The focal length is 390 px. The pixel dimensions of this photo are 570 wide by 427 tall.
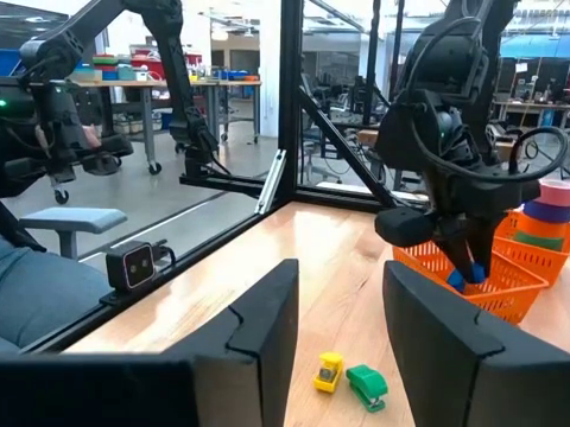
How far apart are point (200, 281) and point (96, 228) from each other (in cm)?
26.1

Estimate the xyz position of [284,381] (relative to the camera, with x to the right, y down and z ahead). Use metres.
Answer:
(0.000, 0.036, 0.082)

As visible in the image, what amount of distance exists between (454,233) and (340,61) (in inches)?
149.01

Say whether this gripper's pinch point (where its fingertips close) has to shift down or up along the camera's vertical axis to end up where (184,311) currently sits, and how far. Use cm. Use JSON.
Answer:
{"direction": "down", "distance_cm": 9.0}

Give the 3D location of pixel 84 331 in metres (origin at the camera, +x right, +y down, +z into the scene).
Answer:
(-0.203, 0.121, 0.404)

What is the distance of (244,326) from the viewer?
67mm

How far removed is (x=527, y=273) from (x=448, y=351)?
16.88 inches

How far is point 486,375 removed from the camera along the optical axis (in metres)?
0.05

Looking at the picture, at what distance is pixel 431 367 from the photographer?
7.2cm

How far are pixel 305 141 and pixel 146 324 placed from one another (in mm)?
584

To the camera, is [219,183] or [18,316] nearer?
[18,316]

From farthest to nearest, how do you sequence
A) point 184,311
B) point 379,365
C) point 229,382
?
point 184,311, point 379,365, point 229,382

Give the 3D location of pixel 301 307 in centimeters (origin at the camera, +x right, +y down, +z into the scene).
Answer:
(1.9, 10.9, 44.2)

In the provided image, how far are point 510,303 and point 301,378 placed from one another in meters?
0.23

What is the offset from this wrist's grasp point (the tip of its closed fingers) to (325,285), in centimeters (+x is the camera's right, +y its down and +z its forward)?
(3.5, 7.3, 38.2)

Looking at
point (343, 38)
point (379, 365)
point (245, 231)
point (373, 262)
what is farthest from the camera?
point (343, 38)

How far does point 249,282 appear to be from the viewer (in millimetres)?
497

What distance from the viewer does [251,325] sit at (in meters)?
0.07

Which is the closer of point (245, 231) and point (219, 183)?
point (245, 231)

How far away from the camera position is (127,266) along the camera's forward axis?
45.4cm

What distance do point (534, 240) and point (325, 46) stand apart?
372.0 cm

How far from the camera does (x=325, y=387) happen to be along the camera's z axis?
318mm

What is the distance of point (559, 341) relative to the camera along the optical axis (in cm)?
37.9

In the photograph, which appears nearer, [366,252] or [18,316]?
[18,316]

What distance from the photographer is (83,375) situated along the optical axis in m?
0.03

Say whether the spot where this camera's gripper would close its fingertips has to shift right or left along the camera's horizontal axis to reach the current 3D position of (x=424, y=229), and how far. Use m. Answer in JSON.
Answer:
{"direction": "right", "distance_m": 0.127}

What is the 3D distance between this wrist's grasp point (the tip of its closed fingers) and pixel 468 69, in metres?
0.32
